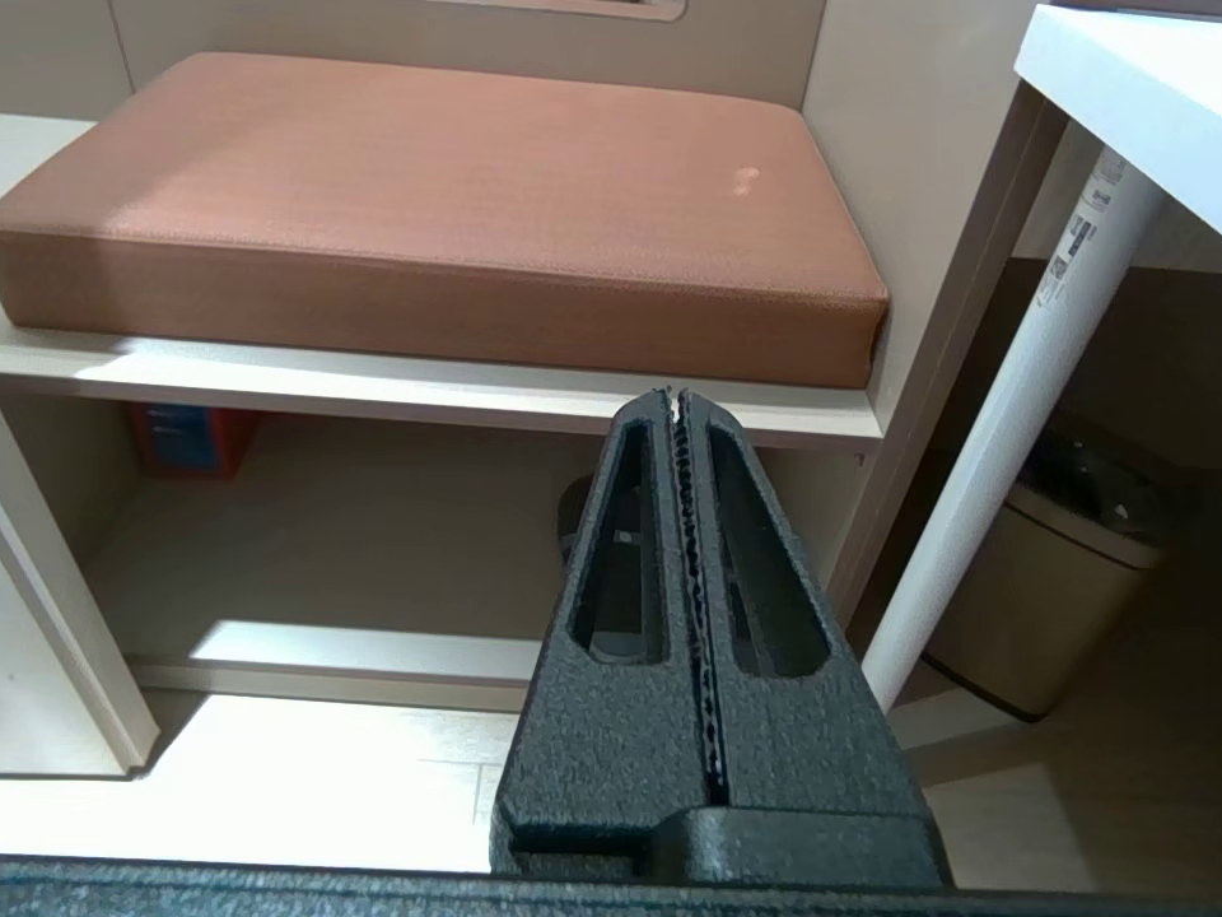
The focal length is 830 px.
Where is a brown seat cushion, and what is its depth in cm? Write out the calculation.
Position in the image: (303, 201)
Edge pixels: (22, 182), (863, 244)
Size in pixels = √((863 - 22)² + (244 - 182)²) = 843 px
Actual size ≈ 66.0 cm
Depth = focal length · actual size / size in pixels = 830 · 66.0 / 843 = 65.0 cm
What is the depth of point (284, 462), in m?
1.040
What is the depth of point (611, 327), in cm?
62.6
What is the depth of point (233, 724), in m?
0.855
